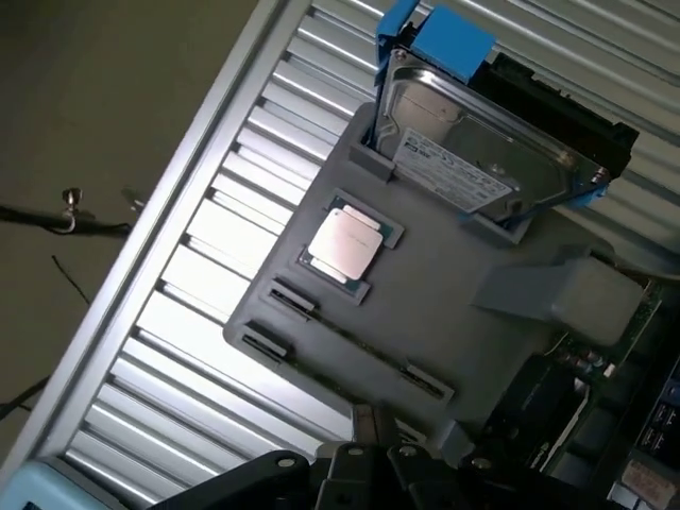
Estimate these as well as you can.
The spot at pixel (677,391) is farther from the camera than the spot at pixel (635,295) by 11.4 cm.
Looking through the camera, the spot at pixel (592,354) is about 23.4 cm away.
From where the picture was taken, the spot at pixel (437,107) is about 17.6 cm away.
The camera depth at the spot at pixel (97,472) is 30.9 cm.
As far as I can tell, the spot at pixel (116,222) is 122.0 cm from the camera.
In this image, the depth of the spot at pixel (62,265) is roughly 123.3 cm.
A string stretched from the spot at pixel (592,354) to the spot at pixel (97,472) would measure 34.9 cm.
